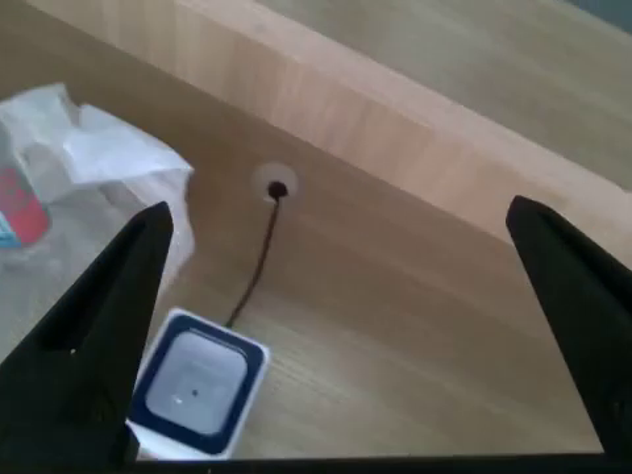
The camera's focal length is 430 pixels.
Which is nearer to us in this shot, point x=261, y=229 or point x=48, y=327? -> point x=48, y=327
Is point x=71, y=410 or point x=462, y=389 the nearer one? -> point x=71, y=410
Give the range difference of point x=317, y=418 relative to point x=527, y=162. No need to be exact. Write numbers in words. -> thirteen centimetres
